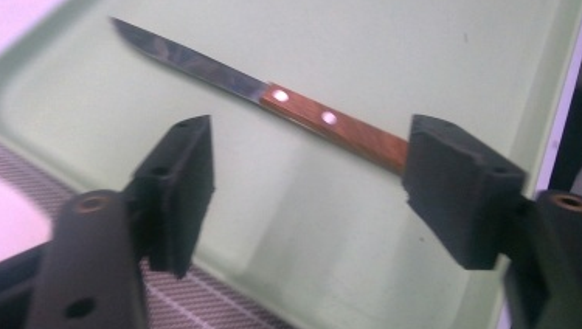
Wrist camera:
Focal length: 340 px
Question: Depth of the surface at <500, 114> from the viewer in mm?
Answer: Its depth is about 178 mm.

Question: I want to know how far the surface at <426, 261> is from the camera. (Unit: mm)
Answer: I'd estimate 145 mm.

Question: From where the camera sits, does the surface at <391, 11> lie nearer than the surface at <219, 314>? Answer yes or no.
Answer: no

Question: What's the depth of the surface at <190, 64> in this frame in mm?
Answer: Somewhere near 185 mm.

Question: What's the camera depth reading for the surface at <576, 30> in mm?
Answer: About 196 mm.

